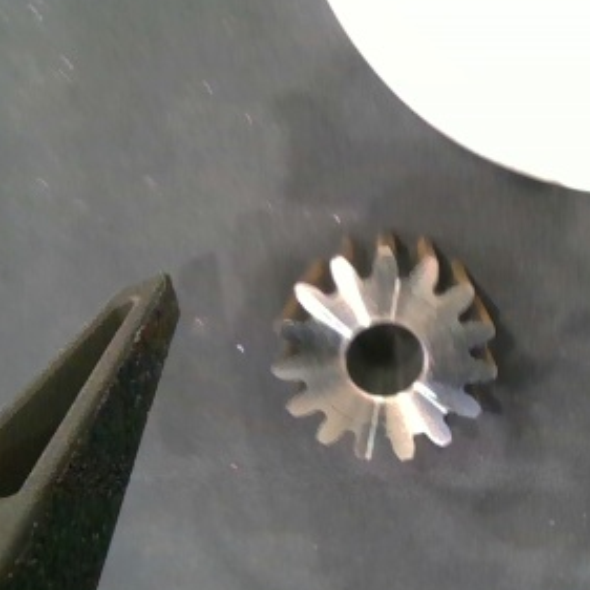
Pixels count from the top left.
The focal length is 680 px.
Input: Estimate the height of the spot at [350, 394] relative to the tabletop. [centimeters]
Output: 2.4
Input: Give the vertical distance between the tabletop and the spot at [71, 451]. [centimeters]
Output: 7.0
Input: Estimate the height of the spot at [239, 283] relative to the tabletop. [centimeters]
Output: 0.0
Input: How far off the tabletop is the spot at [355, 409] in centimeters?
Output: 2.4
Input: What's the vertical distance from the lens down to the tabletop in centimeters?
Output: 14.5
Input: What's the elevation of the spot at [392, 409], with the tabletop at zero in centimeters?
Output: 2.4
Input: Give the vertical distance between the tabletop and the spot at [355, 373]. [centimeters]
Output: 2.3
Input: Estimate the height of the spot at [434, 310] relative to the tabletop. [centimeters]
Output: 2.5
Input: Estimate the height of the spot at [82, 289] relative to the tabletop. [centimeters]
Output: 0.0
